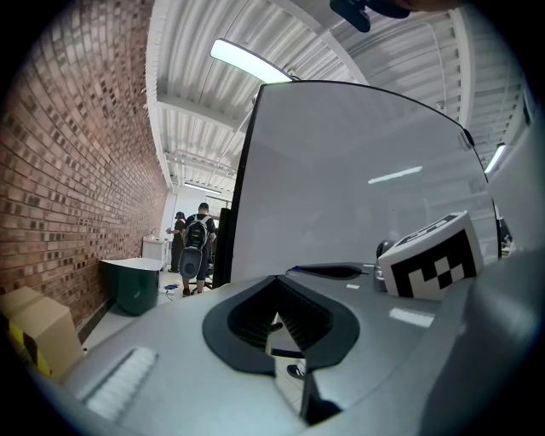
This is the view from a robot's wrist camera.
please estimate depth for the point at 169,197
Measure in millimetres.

3081 mm

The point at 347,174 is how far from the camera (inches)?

10.0 in

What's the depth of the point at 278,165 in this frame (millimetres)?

302 mm

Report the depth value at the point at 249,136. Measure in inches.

13.5 in

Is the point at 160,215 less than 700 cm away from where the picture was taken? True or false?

true

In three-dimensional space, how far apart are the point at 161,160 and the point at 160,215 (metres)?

1.567 m

